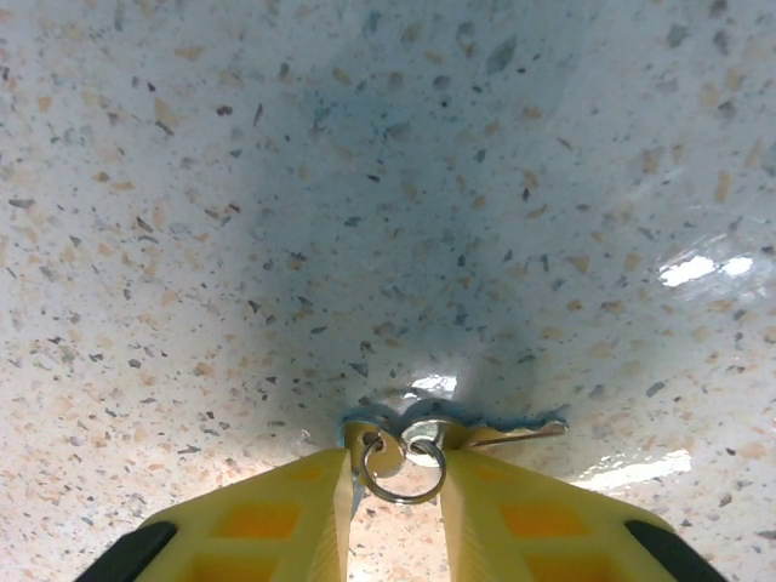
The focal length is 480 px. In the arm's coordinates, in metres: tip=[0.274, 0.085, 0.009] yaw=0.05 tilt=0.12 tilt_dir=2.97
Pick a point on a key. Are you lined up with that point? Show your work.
Key: pixel (386, 451)
Where the gripper would land: (397, 465)
Error right in the image ≈ -0.002 m
Error up in the image ≈ 0.003 m
Image right, in the arm's axes = (cos(yaw), sin(yaw)) = (cos(0.05), sin(0.05)) = (0.999, 0.050)
Image up, in the arm's axes = (-sin(yaw), cos(yaw)) = (-0.050, 0.999)
Move = error right × image right + error up × image up = -0.002 × (0.999, 0.050) + 0.003 × (-0.050, 0.999) = (-0.002, 0.003) m
Goal = tip + move = (0.274, 0.085) + (-0.002, 0.003) = (0.272, 0.088) m
Distance to move = √((-0.002)² + 0.003²) = 0.004 m
Lined up (within 0.02 m)? 0.004 < 0.02, so yes
